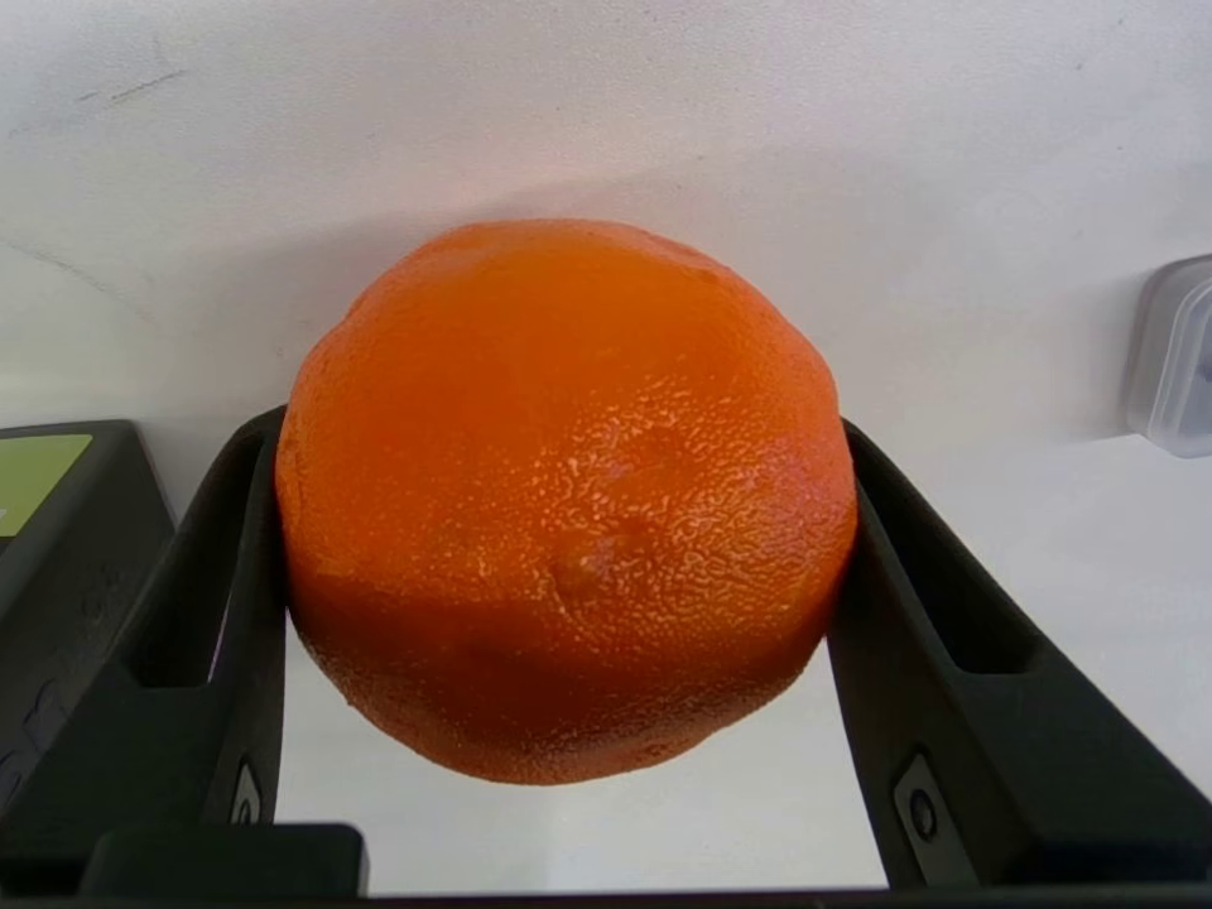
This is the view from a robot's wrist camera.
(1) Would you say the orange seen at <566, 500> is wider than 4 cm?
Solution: Yep.
